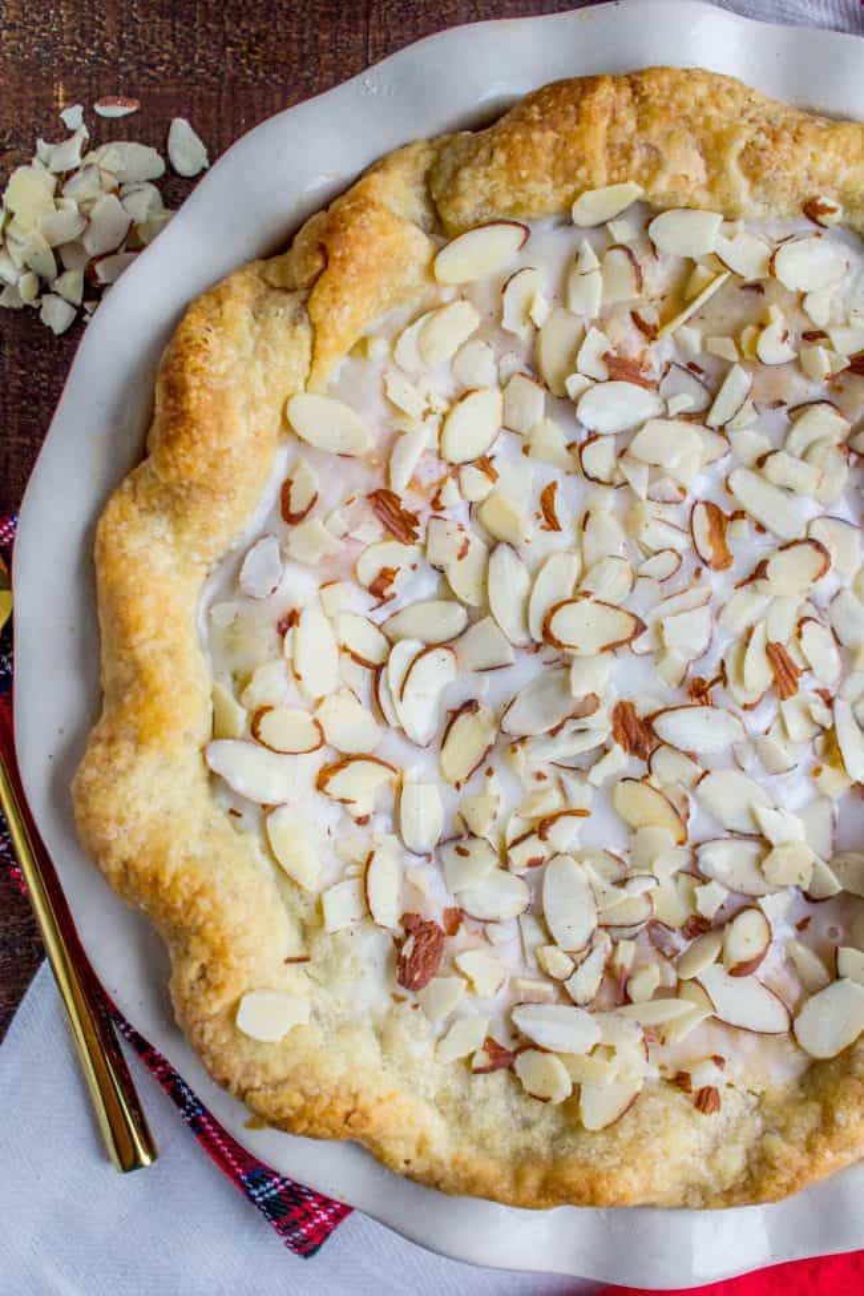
dist the surface at column 230, row 847 to the almond slice on table at column 509, row 593: 7.9 centimeters
the almond slice on table at column 509, row 593 observed depth: 45.9 centimeters
range to the surface at column 269, row 156: 45.4 centimeters
camera-to-surface at column 76, row 572 distance: 46.0 centimeters
the surface at column 76, row 572 → the surface at column 130, row 830 length: 5.6 centimeters
camera-to-surface at column 230, row 847 distance: 45.5 centimeters
depth reading for the surface at column 130, row 830: 45.0 centimeters
